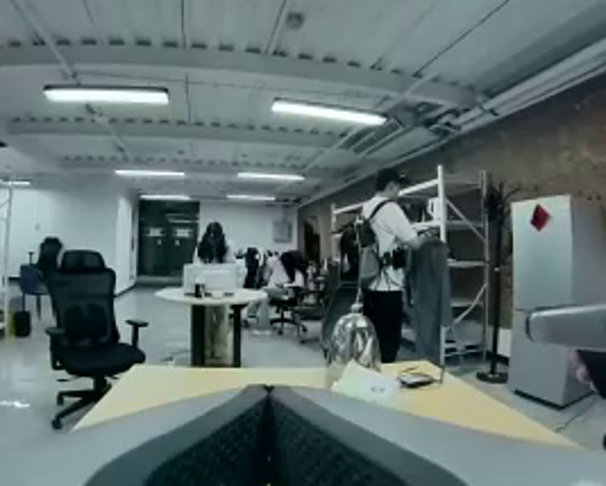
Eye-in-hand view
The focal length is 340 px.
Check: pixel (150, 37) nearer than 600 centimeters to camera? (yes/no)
Yes

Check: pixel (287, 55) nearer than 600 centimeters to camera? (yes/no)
Yes

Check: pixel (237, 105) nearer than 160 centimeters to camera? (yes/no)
No

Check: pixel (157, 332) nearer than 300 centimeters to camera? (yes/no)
No

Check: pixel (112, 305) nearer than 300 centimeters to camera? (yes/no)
Yes

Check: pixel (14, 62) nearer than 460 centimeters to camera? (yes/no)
Yes

